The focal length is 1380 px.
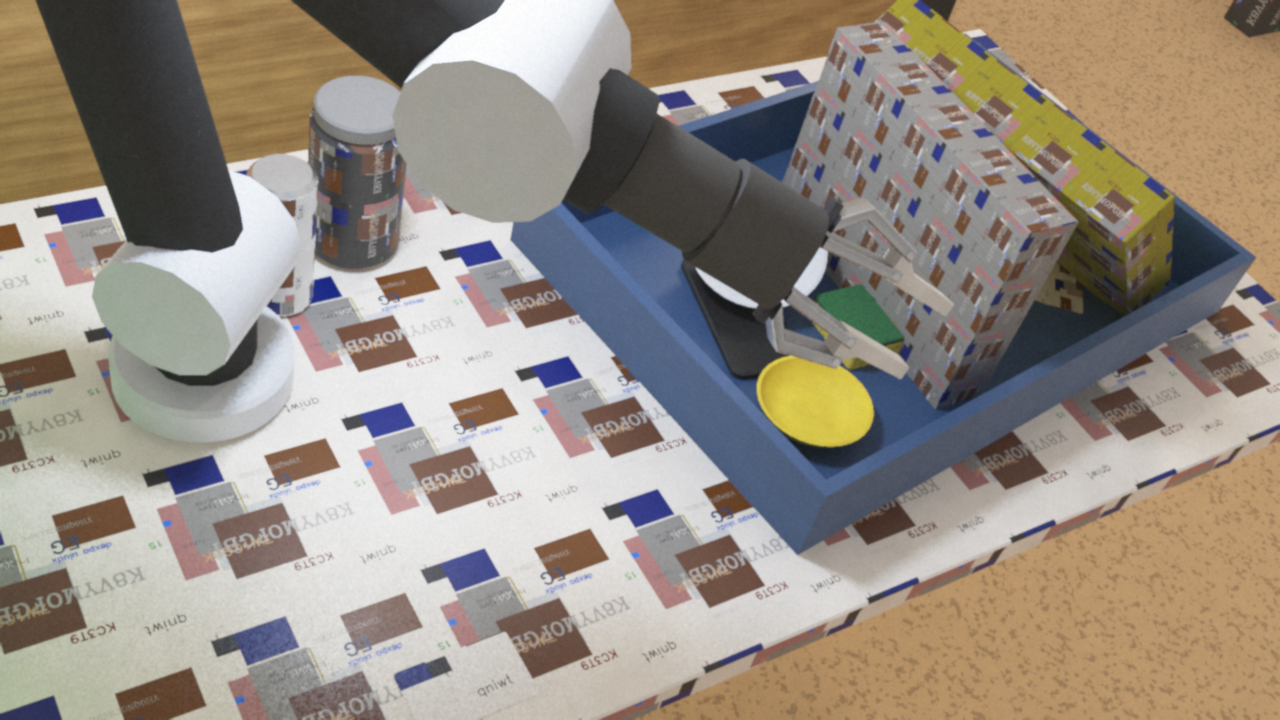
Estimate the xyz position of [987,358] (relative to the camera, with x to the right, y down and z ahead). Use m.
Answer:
(0.299, -0.001, 1.188)

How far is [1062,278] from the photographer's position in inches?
54.24

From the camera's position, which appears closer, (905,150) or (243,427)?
(243,427)

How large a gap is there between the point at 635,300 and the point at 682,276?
145 mm

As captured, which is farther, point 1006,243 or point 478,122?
point 1006,243

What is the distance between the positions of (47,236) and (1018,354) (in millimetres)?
862

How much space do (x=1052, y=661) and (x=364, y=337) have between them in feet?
4.223

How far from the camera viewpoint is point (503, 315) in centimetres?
119.0

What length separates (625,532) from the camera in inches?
41.63

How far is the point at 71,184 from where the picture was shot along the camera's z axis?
134.9cm

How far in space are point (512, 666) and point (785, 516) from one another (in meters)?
0.248

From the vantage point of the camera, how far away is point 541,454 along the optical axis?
1093 mm

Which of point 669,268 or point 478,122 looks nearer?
point 478,122

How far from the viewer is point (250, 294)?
0.969m

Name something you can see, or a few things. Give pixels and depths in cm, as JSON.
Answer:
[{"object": "jar", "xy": [356, 172], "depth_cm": 110.8}, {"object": "card", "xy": [467, 681], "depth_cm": 94.3}]

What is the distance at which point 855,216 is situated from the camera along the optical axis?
0.811 m

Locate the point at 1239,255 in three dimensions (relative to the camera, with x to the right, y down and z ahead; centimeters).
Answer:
(58.3, -10.2, 134.2)

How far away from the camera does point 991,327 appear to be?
1.150 meters
